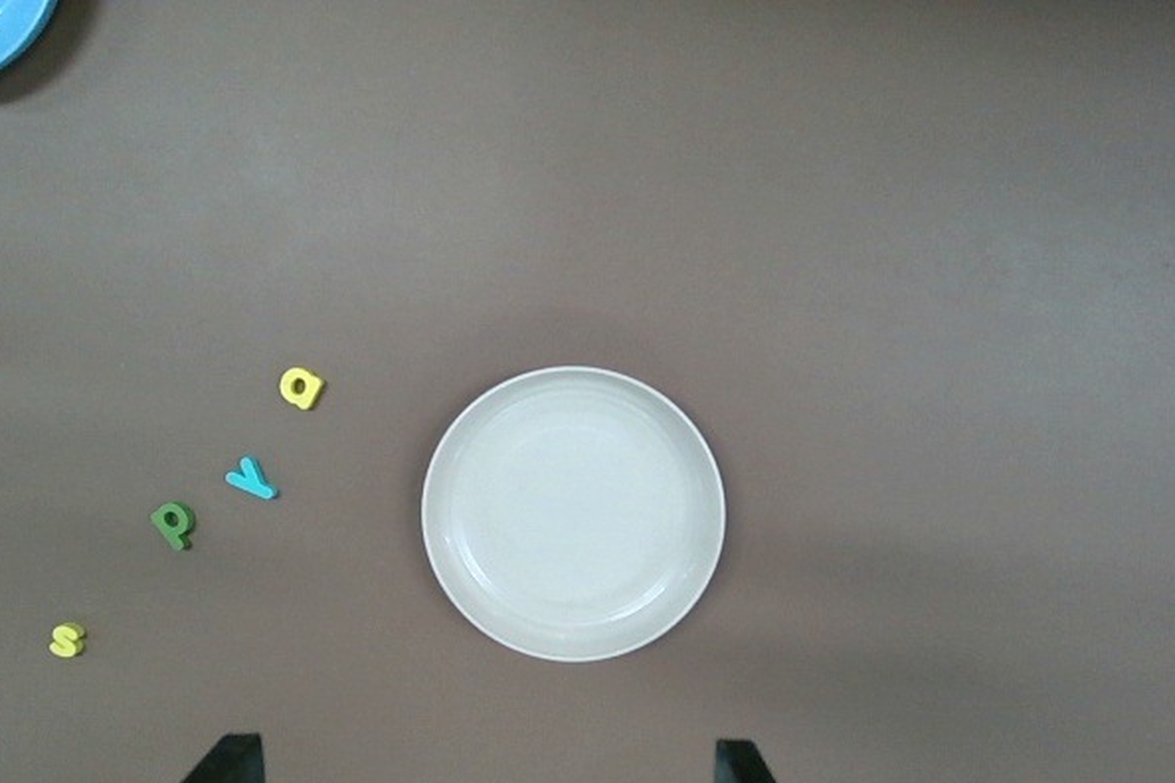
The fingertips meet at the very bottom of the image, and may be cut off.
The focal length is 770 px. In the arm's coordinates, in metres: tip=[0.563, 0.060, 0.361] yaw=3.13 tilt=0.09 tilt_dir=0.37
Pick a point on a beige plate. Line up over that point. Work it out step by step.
Beige plate: at (574, 513)
Where the gripper would land: (568, 487)
Gap right in the image ~ 0.004 m
Gap up in the image ~ -0.018 m
Image right, in the arm's axes = (cos(yaw), sin(yaw)) = (cos(3.13), sin(3.13)) = (-1.000, 0.012)
Image up, in the arm's axes = (-sin(yaw), cos(yaw)) = (-0.012, -1.000)
Move = gap right * image right + gap up * image up = 0.004 * (-1.000, 0.012) + (-0.018) * (-0.012, -1.000) = (-0.004, 0.018) m
Goal = tip + move = (0.563, 0.060) + (-0.004, 0.018) = (0.559, 0.078) m
Length of the move = sqrt((-0.004)**2 + 0.018**2) = 0.018 m
Lined up to begin with (within 0.02 m)? 0.018 < 0.02, so yes
